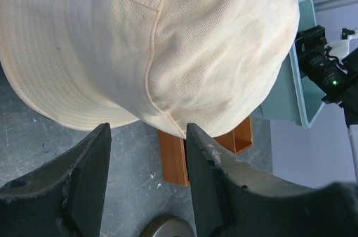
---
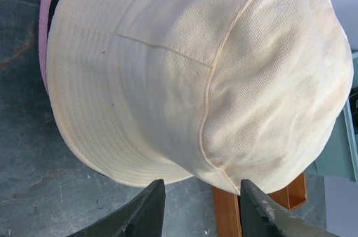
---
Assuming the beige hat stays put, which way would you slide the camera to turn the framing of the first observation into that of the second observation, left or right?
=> left
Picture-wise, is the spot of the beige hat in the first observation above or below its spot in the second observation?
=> above
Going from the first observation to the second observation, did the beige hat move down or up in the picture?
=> down
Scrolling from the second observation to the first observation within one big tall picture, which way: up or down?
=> down
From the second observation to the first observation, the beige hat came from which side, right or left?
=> right
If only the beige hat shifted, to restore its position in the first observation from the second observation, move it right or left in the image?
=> left
